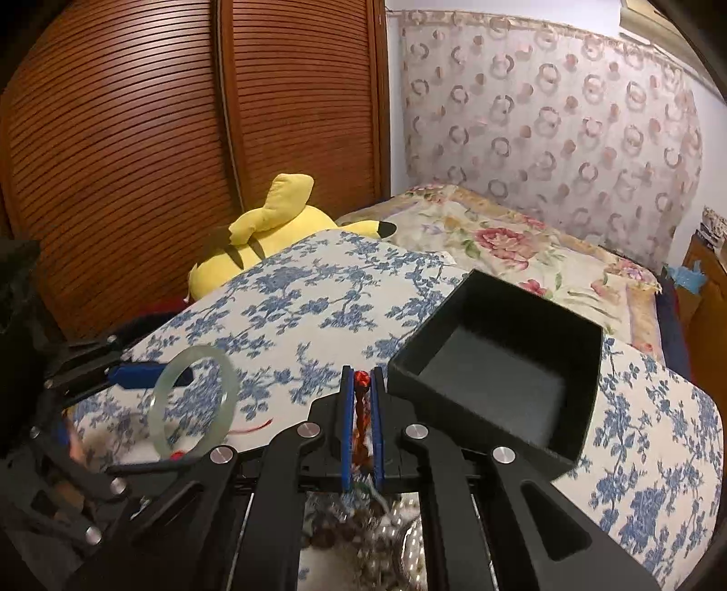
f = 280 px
### the black box at (500, 364) vs the surface at (345, 135), which is further away
the surface at (345, 135)

### Camera-to-surface at (207, 139) range? (Unit: cm)
The depth is 61.9 cm.

### Which sits in front relative to the camera, the surface at (545, 415) or the surface at (369, 171)?
The nearer one is the surface at (545, 415).

### How much more depth does the surface at (414, 95) have than the surface at (441, 266)? (Unit: cm)
Approximately 133.9 cm.

